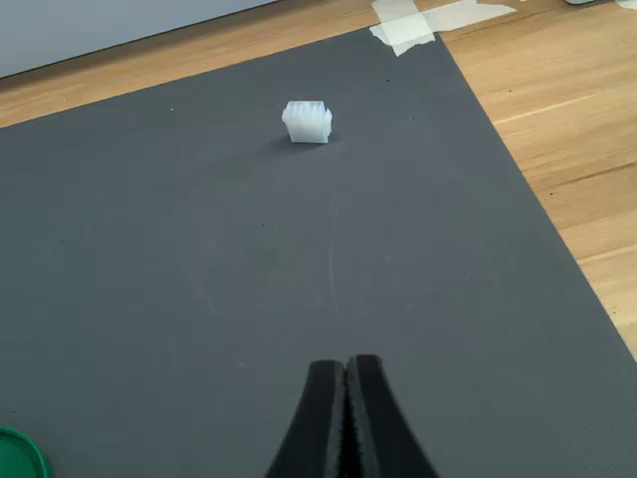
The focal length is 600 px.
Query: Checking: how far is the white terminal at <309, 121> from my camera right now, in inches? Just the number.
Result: 14.5
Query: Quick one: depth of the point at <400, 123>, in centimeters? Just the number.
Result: 37.5
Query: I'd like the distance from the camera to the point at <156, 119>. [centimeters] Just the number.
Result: 42.2
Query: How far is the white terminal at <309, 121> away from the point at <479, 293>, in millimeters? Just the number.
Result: 148
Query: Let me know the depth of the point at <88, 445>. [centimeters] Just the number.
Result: 28.4
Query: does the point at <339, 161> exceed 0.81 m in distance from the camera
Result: no
